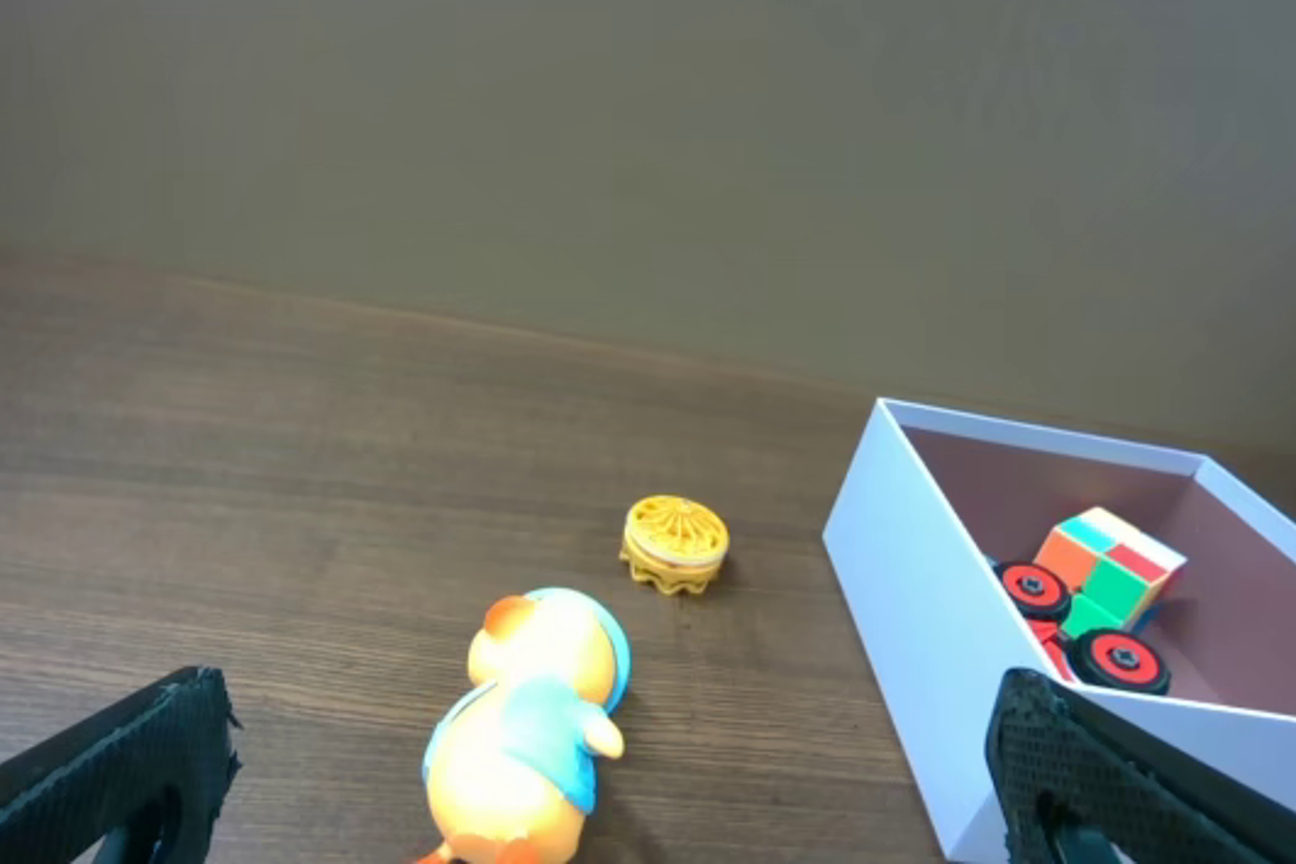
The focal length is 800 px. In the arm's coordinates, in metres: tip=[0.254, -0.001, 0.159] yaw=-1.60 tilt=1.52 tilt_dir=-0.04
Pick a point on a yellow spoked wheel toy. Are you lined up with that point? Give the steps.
Yellow spoked wheel toy: pixel (674, 533)
Going straight down, the gripper lands: below the picture
Error right in the picture ≈ 0.060 m
Error up in the picture ≈ 0.243 m
Picture right, in the arm's axes = (cos(yaw), sin(yaw)) = (cos(-1.60), sin(-1.60)) = (-0.029, -1.000)
Picture up, in the arm's axes = (-sin(yaw), cos(yaw)) = (1.000, -0.029)
Move = error right × picture right + error up × picture up = 0.060 × (-0.029, -1.000) + 0.243 × (1.000, -0.029) = (0.241, -0.067) m
New position = tip + move = (0.254, -0.001) + (0.241, -0.067) = (0.495, -0.068) m
Length of the move = √(0.241² + (-0.067)²) = 0.250 m
Lined up (within 0.02 m)? 0.250 ≥ 0.02, so no
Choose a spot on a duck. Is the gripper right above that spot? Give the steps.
Duck: pixel (518, 740)
Going straight down, the gripper lands: below the picture
Error right in the picture ≈ -0.004 m
Error up in the picture ≈ 0.092 m
Picture right, in the arm's axes = (cos(yaw), sin(yaw)) = (cos(-1.60), sin(-1.60)) = (-0.029, -1.000)
Picture up, in the arm's axes = (-sin(yaw), cos(yaw)) = (1.000, -0.029)
Move = error right × picture right + error up × picture up = -0.004 × (-0.029, -1.000) + 0.092 × (1.000, -0.029) = (0.092, 0.001) m
New position = tip + move = (0.254, -0.001) + (0.092, 0.001) = (0.346, 0.000) m
Length of the move = √(0.092² + 0.001²) = 0.092 m
Lined up (within 0.02 m)? 0.092 ≥ 0.02, so no
